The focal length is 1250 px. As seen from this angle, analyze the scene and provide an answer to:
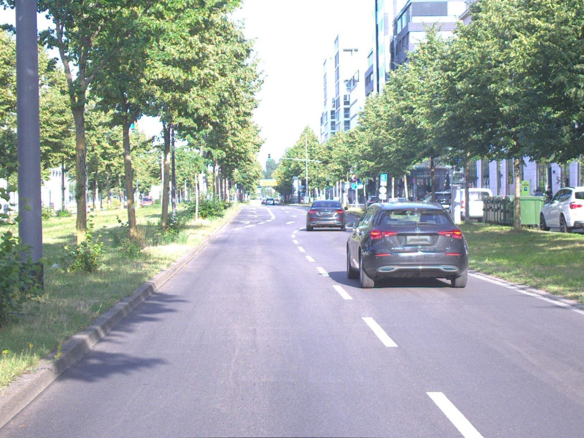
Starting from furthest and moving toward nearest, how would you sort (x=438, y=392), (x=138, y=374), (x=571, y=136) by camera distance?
1. (x=571, y=136)
2. (x=138, y=374)
3. (x=438, y=392)

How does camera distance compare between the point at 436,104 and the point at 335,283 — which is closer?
the point at 335,283

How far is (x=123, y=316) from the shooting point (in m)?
14.9

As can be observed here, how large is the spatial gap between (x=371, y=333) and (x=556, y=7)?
1834 centimetres

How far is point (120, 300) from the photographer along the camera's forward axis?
16.8 m

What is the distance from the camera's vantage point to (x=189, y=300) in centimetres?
1928

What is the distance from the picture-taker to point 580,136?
32362 mm

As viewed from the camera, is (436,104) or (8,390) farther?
(436,104)

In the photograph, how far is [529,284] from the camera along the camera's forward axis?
21759 mm

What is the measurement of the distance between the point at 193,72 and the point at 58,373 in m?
21.5

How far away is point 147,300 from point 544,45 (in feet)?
54.6

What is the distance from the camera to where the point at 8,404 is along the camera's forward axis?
8536mm

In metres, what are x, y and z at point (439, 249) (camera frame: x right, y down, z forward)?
(2.33, 0.49, 19.80)

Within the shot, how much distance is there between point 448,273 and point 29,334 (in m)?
9.27

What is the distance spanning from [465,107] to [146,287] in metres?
24.1

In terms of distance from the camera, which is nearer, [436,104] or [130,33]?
[130,33]

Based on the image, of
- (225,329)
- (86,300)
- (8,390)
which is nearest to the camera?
(8,390)

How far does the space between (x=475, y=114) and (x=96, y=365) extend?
101 ft

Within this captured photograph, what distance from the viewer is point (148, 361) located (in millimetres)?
12037

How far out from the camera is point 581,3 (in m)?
32.1

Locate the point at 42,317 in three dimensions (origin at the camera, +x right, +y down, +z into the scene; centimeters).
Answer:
(-286, 111, 1428)

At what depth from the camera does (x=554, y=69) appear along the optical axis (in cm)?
3099

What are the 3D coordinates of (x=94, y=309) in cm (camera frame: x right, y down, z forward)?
(-245, 112, 1553)
